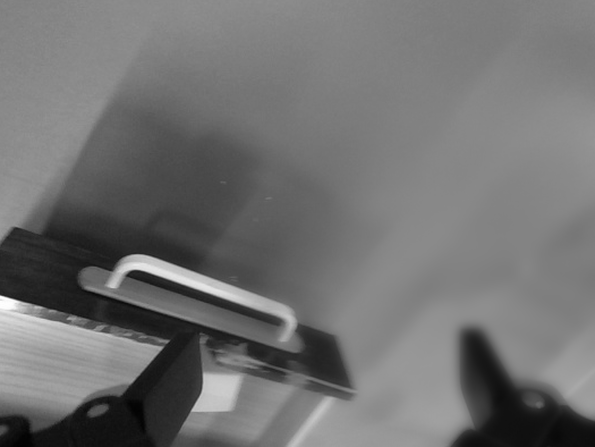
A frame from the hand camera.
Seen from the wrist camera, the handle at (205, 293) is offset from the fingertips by 132 millimeters to the left.
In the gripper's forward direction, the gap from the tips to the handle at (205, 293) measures 239 millimeters.
